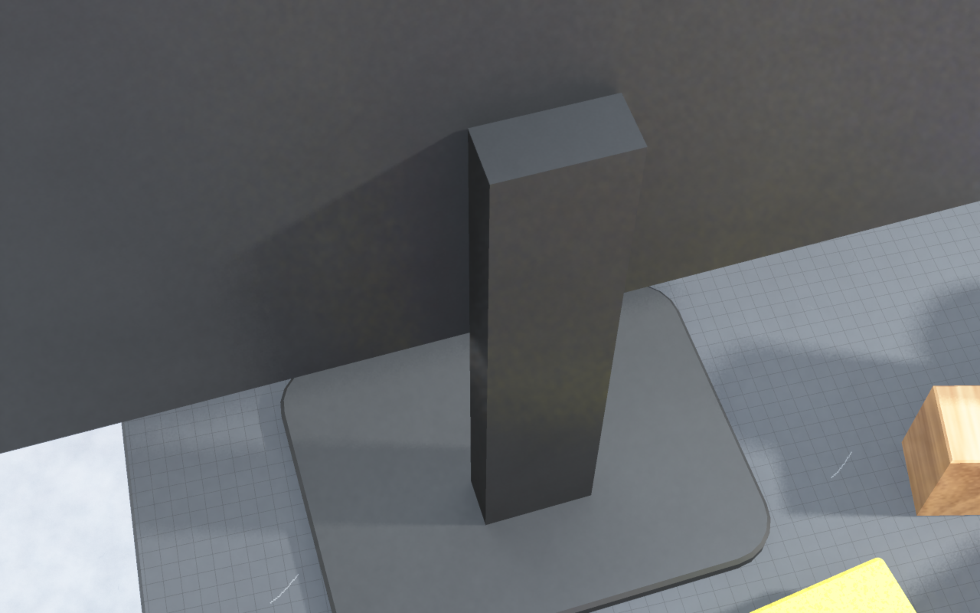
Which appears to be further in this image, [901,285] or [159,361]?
[901,285]

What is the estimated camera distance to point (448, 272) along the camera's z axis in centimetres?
53.4

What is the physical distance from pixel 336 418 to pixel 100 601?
0.824 metres

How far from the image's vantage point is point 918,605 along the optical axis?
0.667 meters

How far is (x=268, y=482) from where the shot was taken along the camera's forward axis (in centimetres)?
70.0

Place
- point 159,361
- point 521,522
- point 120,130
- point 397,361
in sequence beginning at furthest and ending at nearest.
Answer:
point 397,361 → point 521,522 → point 159,361 → point 120,130

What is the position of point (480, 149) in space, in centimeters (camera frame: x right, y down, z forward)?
(-0.3, -5.2, 45.9)

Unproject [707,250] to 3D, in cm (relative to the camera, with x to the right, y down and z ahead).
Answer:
(9.1, -2.3, 58.0)

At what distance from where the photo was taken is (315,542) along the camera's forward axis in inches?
26.51

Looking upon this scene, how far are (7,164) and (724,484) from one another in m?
0.403

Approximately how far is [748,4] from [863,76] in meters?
0.076

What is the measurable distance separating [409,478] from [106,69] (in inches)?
13.38

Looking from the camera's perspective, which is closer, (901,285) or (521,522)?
(521,522)

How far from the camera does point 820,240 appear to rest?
1.974 feet

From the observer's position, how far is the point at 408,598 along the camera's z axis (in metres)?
0.657

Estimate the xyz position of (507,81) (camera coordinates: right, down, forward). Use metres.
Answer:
(0.006, -0.074, 0.453)

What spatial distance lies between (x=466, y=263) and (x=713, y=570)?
22.9cm

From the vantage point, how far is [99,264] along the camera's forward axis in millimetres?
467

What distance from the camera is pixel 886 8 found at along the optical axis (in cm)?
48.2

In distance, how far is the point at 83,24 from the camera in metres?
0.380

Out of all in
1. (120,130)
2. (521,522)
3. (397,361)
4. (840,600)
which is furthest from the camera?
(397,361)

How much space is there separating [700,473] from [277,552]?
214 mm

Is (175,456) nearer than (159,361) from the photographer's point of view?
No
